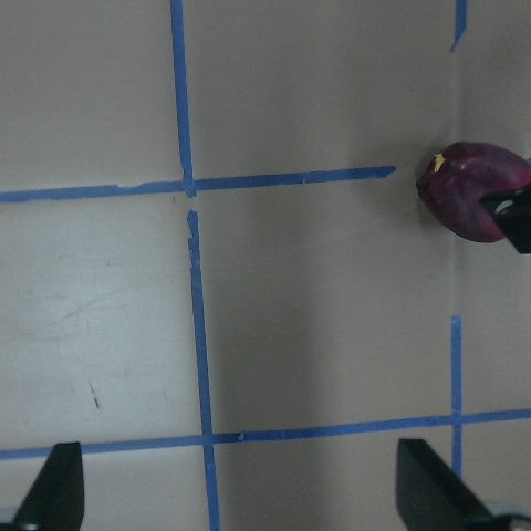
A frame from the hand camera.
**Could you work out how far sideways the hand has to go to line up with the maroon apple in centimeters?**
right by 20.1 centimetres

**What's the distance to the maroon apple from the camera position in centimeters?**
40.9 centimetres

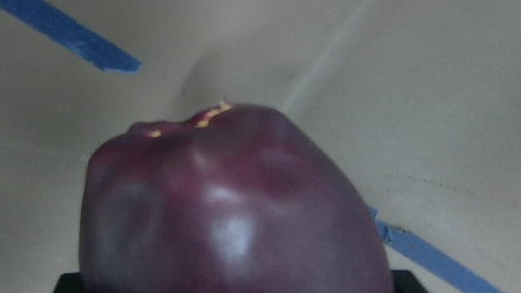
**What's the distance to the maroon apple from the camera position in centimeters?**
14.2 centimetres

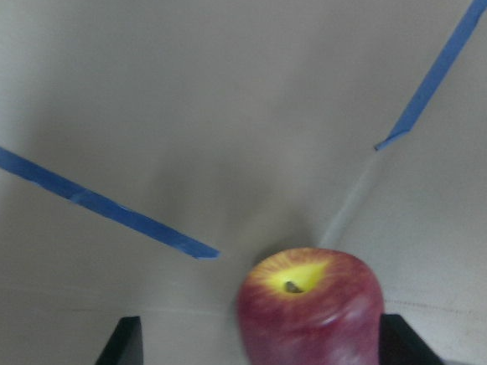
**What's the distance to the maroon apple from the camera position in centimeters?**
18.9 centimetres

